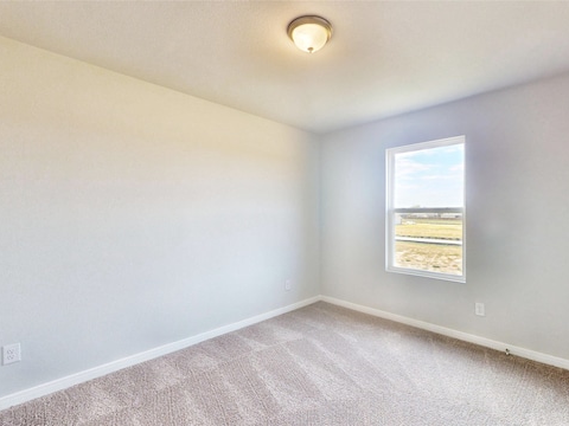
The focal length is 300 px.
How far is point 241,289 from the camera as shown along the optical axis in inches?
134

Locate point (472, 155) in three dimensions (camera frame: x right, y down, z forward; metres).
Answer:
(1.79, -0.55, 2.69)

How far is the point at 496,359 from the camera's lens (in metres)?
2.38

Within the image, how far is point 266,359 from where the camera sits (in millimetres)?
2642

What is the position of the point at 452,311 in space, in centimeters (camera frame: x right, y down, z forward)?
(169, 99, 287)

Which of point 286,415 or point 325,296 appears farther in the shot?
point 325,296

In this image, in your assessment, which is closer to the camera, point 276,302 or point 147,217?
point 147,217

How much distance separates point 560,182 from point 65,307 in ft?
12.8

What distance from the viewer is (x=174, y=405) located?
2.08 m

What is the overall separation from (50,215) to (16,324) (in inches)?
29.2

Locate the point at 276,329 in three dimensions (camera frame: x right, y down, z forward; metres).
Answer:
(-0.06, 1.25, 3.27)

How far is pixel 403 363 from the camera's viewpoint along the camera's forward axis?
95.3 inches

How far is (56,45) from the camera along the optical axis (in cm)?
222

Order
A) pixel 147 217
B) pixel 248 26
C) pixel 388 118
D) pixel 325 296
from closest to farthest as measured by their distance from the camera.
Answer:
pixel 248 26
pixel 147 217
pixel 388 118
pixel 325 296

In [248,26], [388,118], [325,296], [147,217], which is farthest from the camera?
[325,296]

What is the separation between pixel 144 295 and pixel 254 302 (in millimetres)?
1202

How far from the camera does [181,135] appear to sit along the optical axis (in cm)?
295

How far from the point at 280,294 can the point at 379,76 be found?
2.66 m

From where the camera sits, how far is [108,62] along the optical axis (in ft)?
7.91

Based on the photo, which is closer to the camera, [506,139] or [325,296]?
[506,139]

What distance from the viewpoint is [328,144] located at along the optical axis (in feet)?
13.5

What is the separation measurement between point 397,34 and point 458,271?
7.39ft

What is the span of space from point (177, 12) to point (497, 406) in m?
3.10
